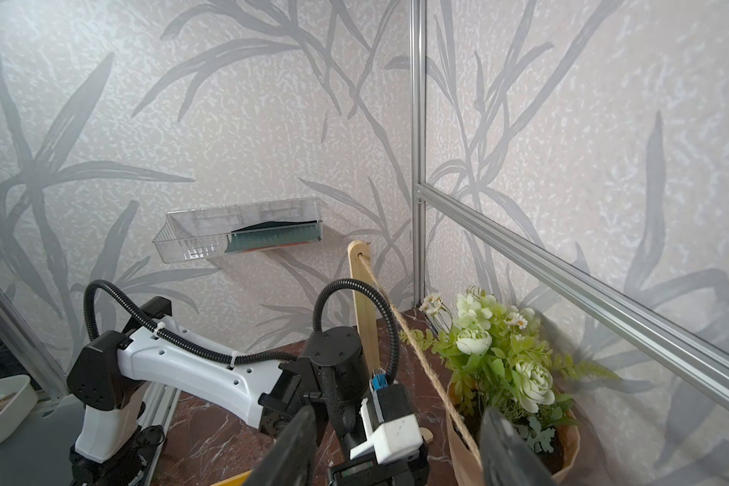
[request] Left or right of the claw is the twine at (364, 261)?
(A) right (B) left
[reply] (B) left
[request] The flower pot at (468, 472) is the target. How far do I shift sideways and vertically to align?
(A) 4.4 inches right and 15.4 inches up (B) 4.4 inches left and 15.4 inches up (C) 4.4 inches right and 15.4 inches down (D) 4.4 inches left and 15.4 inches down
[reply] (C) 4.4 inches right and 15.4 inches down
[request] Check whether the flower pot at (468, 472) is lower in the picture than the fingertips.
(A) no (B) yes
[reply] (B) yes
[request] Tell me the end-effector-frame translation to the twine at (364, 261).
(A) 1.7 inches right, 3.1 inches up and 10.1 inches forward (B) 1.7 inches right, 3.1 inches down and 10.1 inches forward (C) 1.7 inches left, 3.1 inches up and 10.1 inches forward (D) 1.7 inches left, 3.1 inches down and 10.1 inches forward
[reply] (D) 1.7 inches left, 3.1 inches down and 10.1 inches forward
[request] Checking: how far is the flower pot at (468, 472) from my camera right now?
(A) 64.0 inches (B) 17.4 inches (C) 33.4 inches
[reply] (B) 17.4 inches
